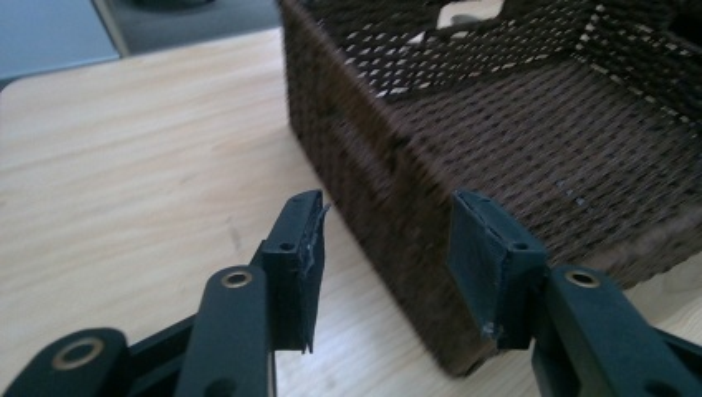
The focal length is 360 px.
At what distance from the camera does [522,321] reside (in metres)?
0.076

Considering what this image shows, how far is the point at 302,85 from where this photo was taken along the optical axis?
0.268 m

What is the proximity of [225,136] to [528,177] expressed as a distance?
0.900ft

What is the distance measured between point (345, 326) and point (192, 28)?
168.3 centimetres

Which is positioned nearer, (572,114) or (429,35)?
(429,35)

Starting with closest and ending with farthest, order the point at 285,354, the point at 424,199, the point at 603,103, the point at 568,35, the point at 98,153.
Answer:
the point at 424,199, the point at 285,354, the point at 98,153, the point at 603,103, the point at 568,35

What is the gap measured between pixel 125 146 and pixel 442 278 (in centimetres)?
29.2

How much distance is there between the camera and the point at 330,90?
0.220 meters

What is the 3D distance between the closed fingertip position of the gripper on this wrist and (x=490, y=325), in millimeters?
46

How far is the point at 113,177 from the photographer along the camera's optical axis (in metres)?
0.292

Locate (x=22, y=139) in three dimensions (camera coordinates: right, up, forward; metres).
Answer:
(-0.288, 0.052, 0.312)

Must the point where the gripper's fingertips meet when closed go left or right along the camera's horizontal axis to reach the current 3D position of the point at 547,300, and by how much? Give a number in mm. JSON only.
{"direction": "right", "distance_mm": 28}

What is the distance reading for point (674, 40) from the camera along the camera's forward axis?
1.178 feet

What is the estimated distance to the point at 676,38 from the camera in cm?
35.7

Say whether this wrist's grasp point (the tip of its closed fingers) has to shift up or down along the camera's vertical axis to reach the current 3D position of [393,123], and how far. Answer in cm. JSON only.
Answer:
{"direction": "up", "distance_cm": 4.3}

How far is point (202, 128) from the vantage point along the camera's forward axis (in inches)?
13.20

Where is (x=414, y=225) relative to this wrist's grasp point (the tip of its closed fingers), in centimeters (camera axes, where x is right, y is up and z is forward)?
(2.3, -0.6, 7.2)

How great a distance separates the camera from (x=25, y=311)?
0.728ft

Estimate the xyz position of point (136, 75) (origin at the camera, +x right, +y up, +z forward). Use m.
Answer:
(-0.228, 0.131, 0.378)

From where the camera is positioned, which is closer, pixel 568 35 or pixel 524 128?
pixel 524 128

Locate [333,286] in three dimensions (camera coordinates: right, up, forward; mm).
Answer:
(-12, -60, 246)

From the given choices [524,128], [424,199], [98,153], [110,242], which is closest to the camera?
[424,199]

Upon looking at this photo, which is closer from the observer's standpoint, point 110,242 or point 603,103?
point 110,242

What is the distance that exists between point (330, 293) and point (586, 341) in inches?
7.89

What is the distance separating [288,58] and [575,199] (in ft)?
0.860

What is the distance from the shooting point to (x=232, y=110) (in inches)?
13.93

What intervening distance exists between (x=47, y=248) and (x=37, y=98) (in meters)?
0.189
